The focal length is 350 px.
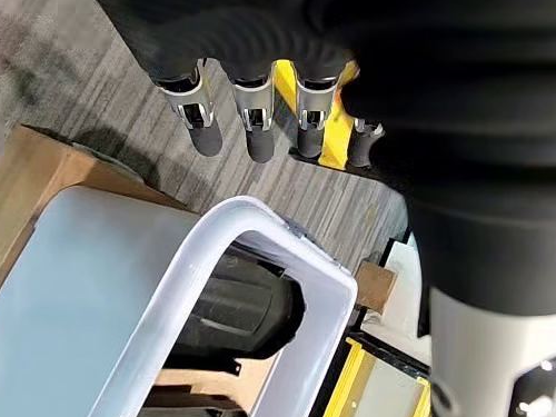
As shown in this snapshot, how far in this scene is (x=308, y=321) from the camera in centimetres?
53.1

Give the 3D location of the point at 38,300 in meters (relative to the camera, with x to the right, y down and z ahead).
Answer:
(-0.236, 0.091, 0.340)

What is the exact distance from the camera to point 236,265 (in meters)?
0.39

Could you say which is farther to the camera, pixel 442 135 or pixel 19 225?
pixel 19 225

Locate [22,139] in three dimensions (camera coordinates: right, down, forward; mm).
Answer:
(-355, -95, 495)

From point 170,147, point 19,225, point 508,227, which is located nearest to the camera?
point 508,227

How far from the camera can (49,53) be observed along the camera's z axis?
55.4 cm

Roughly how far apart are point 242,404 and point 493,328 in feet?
1.52

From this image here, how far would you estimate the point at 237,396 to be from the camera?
434mm

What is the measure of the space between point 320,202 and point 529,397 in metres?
1.17

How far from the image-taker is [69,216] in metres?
0.38

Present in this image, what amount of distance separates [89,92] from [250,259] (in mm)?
430

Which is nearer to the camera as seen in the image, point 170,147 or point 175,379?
point 175,379

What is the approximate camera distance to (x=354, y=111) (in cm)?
7.0

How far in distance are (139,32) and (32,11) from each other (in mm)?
608

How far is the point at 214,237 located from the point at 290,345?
34.3cm

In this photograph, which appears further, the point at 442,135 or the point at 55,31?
the point at 55,31

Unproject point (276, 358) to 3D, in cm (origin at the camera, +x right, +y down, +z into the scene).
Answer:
(-0.2, 22.9, 51.8)

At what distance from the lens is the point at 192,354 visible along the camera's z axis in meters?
0.36

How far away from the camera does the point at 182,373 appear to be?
357mm

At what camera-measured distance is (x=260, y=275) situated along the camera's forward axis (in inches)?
16.75

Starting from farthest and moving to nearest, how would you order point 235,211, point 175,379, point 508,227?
point 175,379 → point 235,211 → point 508,227

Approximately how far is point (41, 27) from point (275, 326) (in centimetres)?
56.3
